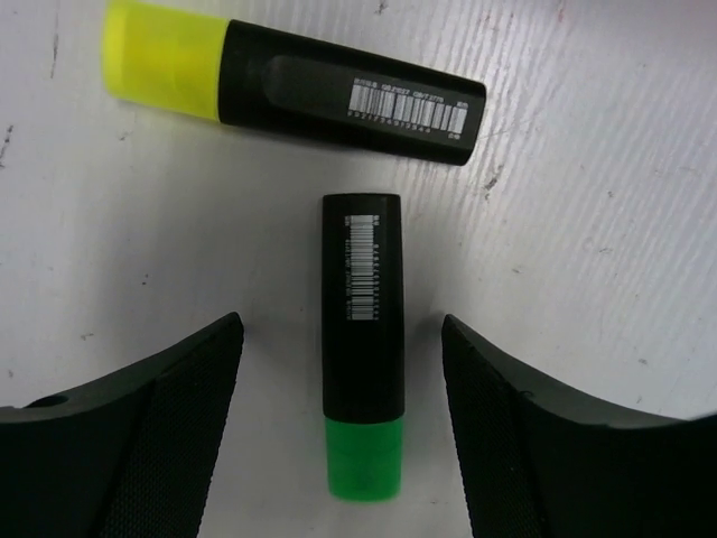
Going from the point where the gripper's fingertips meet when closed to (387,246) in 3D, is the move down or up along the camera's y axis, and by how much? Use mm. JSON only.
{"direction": "up", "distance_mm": 25}

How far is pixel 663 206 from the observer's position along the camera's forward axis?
0.14 m

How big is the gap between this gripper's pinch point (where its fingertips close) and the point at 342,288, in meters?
0.02

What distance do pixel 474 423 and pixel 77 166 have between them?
0.14 metres

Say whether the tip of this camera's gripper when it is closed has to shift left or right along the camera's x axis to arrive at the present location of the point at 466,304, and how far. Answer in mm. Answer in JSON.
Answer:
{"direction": "right", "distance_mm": 43}

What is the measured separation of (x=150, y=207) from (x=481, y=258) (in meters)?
0.11

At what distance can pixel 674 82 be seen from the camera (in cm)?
13.0

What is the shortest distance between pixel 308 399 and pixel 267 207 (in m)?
0.07

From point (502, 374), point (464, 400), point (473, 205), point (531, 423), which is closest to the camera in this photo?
point (531, 423)

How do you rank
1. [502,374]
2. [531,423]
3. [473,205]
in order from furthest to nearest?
1. [473,205]
2. [502,374]
3. [531,423]

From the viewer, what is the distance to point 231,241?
0.14 meters

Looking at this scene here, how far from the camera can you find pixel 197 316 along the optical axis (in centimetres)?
15.0

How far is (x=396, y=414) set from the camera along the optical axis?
0.472 ft

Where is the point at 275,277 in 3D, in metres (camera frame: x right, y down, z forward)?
(-0.028, 0.001, 0.146)

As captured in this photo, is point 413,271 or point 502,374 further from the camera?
point 413,271

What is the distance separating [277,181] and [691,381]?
0.16m

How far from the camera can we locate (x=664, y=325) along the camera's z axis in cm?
15.0

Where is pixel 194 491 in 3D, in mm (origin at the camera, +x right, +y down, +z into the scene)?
(-41, 54, 109)

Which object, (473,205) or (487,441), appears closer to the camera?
(487,441)

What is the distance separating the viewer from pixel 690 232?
14.2 cm

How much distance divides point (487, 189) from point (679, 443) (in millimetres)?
105

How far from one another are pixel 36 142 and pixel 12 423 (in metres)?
0.12

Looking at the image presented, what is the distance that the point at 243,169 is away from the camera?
0.14 metres

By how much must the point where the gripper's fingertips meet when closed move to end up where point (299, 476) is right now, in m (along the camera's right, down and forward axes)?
(-0.016, 0.060, 0.017)

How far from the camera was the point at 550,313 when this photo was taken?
0.15m

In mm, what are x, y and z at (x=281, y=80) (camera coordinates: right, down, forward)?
(-21, -53, 118)
